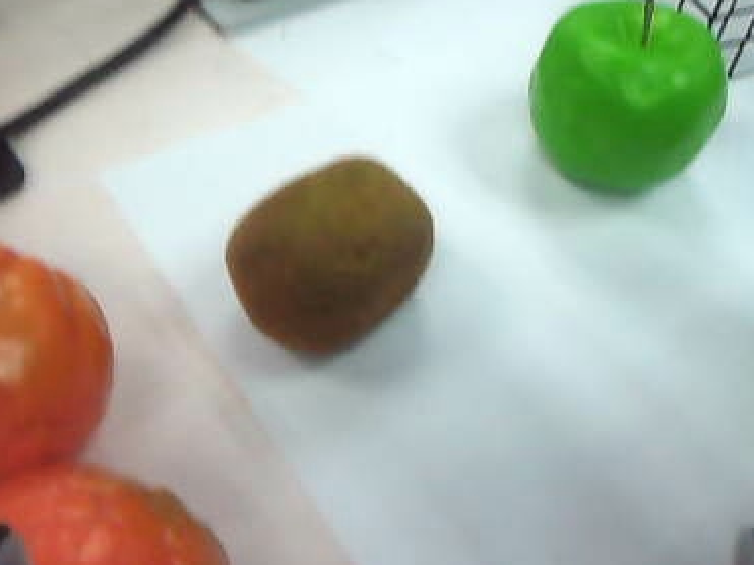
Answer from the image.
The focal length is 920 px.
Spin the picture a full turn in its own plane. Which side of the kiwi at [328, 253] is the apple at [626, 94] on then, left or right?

right

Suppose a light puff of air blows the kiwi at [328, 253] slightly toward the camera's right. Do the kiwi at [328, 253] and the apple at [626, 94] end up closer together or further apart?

closer together

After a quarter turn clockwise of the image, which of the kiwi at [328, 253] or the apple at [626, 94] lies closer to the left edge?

the kiwi

